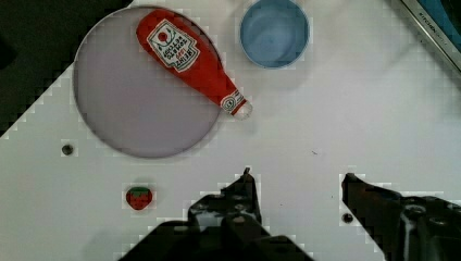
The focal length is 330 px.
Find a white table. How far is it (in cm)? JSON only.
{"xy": [326, 119], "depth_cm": 55.0}
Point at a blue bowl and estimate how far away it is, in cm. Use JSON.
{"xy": [275, 33], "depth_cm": 53.4}
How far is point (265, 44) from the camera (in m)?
0.54
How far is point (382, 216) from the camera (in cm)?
14.2
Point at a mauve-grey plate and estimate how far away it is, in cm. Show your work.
Position in the image: (125, 109)
Edges: (95, 27), (177, 154)
Span in pixels = √((177 - 95)² + (154 - 27)²) = 151 px
Physical span ≈ 22.9 cm
Distance from the camera = focal length · physical span / span in pixels = 330 · 22.9 / 151 = 50.0 cm
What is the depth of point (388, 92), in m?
0.55
